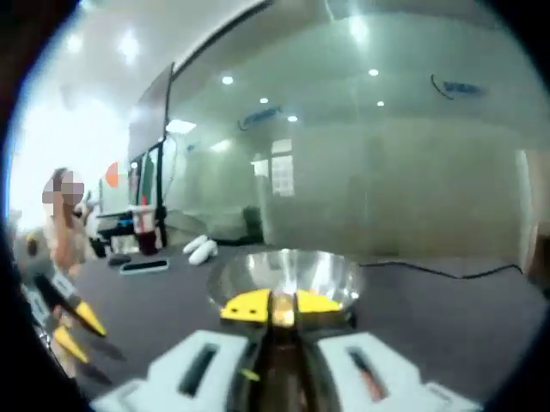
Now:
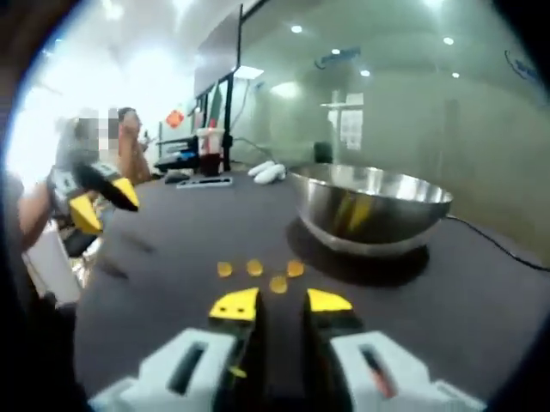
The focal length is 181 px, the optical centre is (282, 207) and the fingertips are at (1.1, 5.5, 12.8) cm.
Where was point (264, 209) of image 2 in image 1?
[201, 290]
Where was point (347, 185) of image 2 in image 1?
[265, 279]
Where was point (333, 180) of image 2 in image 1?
[250, 273]
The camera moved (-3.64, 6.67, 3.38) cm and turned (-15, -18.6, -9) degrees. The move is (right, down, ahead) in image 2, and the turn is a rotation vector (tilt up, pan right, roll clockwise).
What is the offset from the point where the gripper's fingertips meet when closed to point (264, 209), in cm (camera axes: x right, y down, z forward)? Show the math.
Same point in image 1: (201, 290)
Lens distortion: too large to triangulate
Depth ≈ 32.8 cm
Right of the camera = (x − centre x) × depth / focal length = (264 − 282) × 32.8 / 181 = -3.3 cm
Down from the camera = (y − centre y) × depth / focal length = (209 − 207) × 32.8 / 181 = 0.4 cm
From the fingertips = (right, down, depth) − fingertips = (-3.3, 0.4, 32.8) − (1.1, 5.5, 12.8) = (-4.4, -5.1, 20.0) cm
If I closed now, would that point be between the fingertips? no
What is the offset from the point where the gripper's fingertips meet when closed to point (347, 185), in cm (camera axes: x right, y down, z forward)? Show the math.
Same point in image 1: (265, 279)
Lens distortion: too large to triangulate
Depth ≈ 26.3 cm
Right of the camera ≈ 9.9 cm
Down from the camera ≈ -3.4 cm
From the fingertips = (right, down, depth) − fingertips = (9.9, -3.4, 26.3) − (1.1, 5.5, 12.8) = (8.8, -8.9, 13.5) cm
If I closed now, would that point be between the fingertips? no
